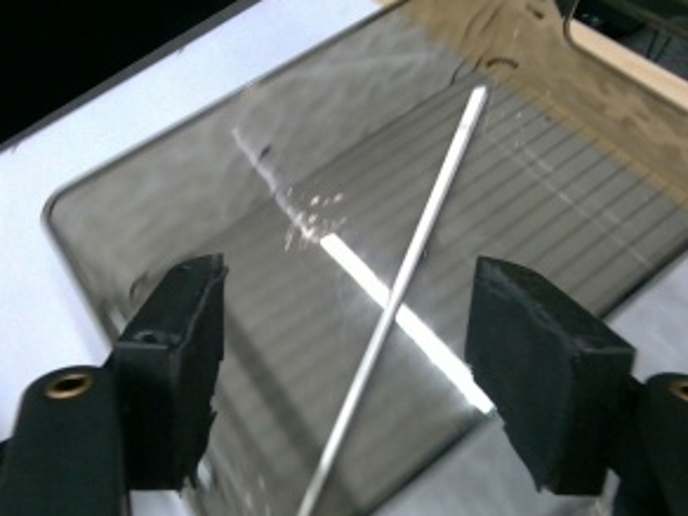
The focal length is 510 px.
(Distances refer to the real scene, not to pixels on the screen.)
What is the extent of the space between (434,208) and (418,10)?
94 mm

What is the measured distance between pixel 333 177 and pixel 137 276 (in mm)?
114

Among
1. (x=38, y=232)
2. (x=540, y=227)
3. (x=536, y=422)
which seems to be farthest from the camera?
(x=38, y=232)

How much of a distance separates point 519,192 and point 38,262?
10.08 inches

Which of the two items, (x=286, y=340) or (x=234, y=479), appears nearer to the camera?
(x=234, y=479)

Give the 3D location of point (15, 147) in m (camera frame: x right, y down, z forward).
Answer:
(-0.211, -0.071, 0.309)

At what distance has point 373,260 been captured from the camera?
250 mm

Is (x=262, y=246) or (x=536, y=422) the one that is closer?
(x=536, y=422)

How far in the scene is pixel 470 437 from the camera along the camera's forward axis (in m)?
0.21

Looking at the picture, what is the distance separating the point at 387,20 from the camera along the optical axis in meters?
0.24

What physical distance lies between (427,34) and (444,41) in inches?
0.63

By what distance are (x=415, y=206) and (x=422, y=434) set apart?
11.1 centimetres

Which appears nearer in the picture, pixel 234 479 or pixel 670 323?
pixel 234 479

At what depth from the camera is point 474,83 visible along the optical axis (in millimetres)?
301

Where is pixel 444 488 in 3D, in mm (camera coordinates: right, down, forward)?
(38, 90, 203)

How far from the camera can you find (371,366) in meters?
0.23

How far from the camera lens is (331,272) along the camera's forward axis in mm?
250

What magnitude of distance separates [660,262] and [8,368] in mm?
310

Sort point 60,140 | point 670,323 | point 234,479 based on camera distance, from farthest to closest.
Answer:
1. point 60,140
2. point 670,323
3. point 234,479

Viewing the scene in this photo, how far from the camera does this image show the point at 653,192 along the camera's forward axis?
0.26m

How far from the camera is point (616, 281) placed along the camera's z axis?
0.24 m

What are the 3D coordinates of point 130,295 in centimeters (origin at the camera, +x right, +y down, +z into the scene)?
(-10.6, 1.9, 24.6)

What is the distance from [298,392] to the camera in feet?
0.73
